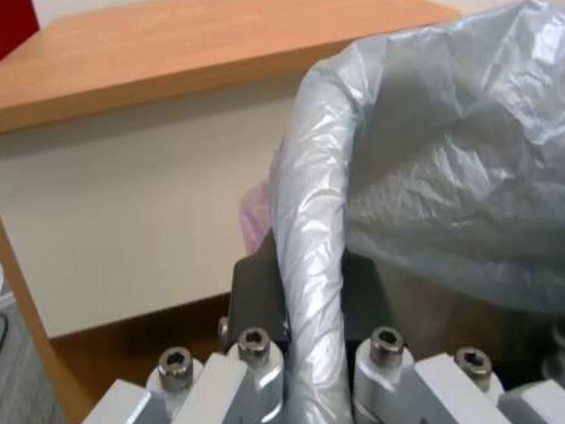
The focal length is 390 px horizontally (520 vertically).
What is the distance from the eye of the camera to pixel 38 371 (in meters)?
0.674

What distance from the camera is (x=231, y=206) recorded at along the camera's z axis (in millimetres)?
331

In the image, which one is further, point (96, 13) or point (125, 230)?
point (96, 13)

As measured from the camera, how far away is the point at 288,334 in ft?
0.332

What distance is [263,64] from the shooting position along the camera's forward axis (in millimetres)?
280

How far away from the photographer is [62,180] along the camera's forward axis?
28.8cm

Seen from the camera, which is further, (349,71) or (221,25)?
(221,25)

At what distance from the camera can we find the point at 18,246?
299mm

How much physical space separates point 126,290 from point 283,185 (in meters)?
0.269

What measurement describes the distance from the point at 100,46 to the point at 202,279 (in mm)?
187

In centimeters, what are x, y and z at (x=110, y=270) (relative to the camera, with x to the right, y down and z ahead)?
(-14.9, 3.8, 32.7)

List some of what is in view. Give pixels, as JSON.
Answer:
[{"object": "bag", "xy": [315, 275]}]

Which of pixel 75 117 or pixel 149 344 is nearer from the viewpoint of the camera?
pixel 75 117

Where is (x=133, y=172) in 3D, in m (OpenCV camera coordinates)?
(-0.116, -0.023, 0.300)

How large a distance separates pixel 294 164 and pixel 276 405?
5.1 centimetres

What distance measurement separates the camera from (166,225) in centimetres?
32.3

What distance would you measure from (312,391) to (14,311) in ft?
3.008

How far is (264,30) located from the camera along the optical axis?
328 millimetres
